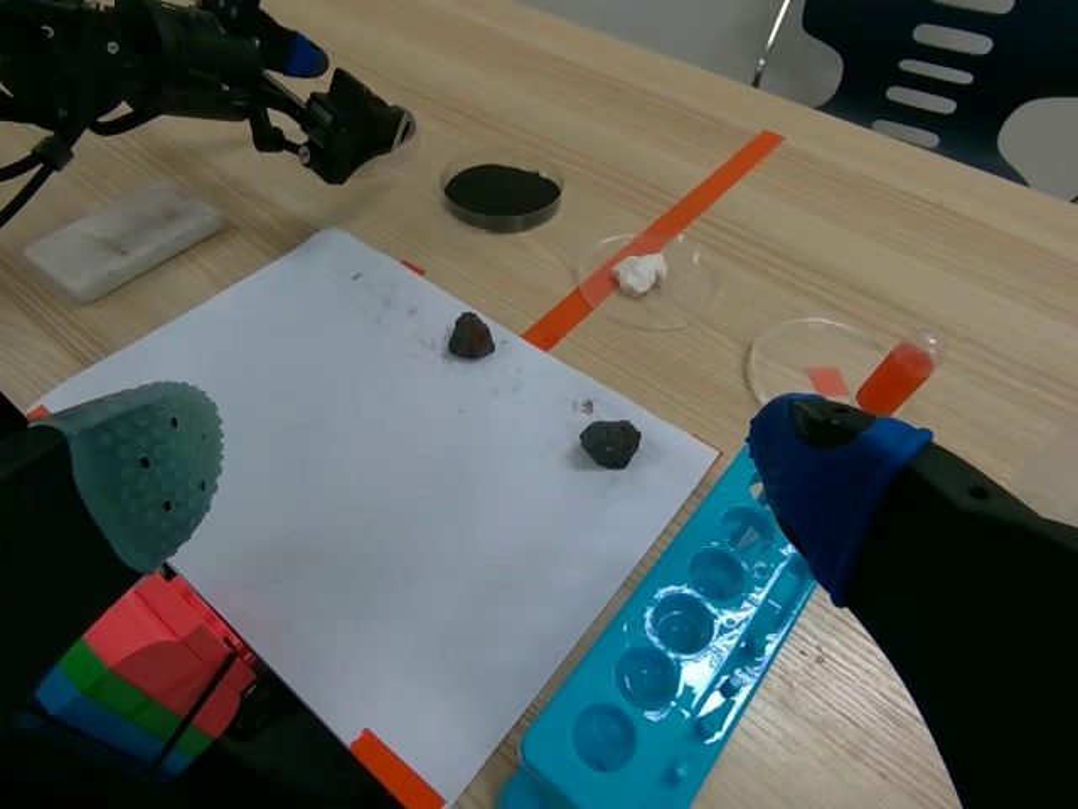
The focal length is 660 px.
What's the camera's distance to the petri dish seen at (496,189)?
48.1 centimetres
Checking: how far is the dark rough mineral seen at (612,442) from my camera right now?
33.3 centimetres
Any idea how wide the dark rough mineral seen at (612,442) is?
2.6 centimetres
